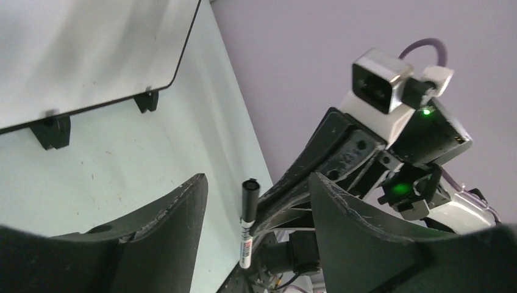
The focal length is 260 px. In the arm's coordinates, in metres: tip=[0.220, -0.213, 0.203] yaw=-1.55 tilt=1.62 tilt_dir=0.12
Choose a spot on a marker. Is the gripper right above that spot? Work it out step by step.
Marker: pixel (250, 184)
Spot straight below the gripper: (35, 252)
Error right in the image ≈ 0.019 m
Error up in the image ≈ 0.016 m
Image right, in the arm's axes = (cos(yaw), sin(yaw)) = (cos(-1.55), sin(-1.55)) = (0.021, -1.000)
Image up, in the arm's axes = (-sin(yaw), cos(yaw)) = (1.000, 0.021)
Move = error right * image right + error up * image up = 0.019 * (0.021, -1.000) + 0.016 * (1.000, 0.021) = (0.016, -0.019) m
Goal = tip + move = (0.220, -0.213) + (0.016, -0.019) = (0.236, -0.232) m
Length of the move = sqrt(0.016^2 + (-0.019)^2) = 0.025 m
Lined up (within 0.02 m)? 0.025 >= 0.02, so no
